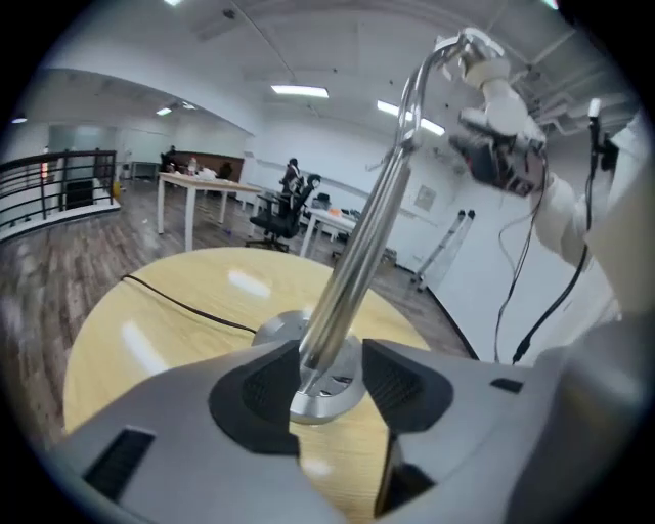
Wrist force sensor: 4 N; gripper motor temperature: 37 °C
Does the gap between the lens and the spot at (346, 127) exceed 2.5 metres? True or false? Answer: true
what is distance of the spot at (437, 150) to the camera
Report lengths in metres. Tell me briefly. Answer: Depth: 2.8 metres.
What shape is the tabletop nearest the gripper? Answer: Round
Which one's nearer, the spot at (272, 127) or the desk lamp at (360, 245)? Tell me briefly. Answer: the desk lamp at (360, 245)
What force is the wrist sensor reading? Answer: 4 N
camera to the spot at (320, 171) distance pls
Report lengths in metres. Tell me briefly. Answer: 3.7 metres from the camera.
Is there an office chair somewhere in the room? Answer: Yes, there is a black office chair in the background.
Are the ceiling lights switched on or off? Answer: Switched on
